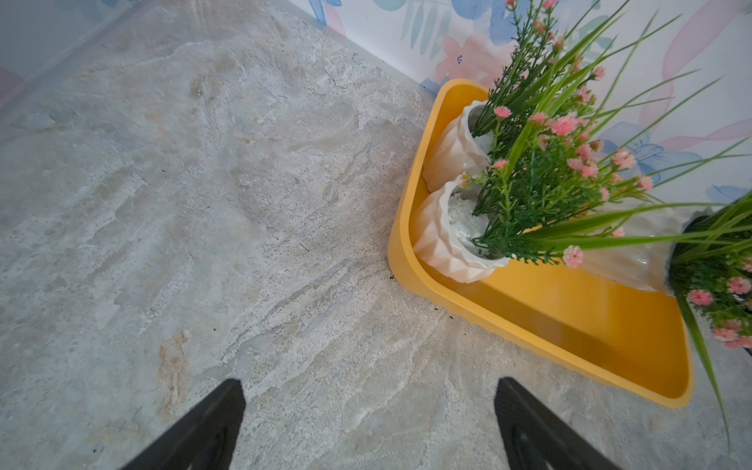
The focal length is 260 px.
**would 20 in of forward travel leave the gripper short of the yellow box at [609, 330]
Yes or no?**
No.

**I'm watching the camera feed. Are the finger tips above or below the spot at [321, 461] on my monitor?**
Above.

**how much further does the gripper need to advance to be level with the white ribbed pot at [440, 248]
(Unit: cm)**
13.5 cm.

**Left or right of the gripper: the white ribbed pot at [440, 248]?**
Right.

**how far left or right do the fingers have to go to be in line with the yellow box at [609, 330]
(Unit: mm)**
Right: 312 mm.

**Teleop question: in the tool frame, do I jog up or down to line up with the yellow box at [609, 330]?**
Down.

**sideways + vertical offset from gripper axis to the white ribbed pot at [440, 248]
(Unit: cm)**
Right: 5.9 cm and down: 2.1 cm.

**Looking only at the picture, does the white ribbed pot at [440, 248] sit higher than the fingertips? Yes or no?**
Yes.

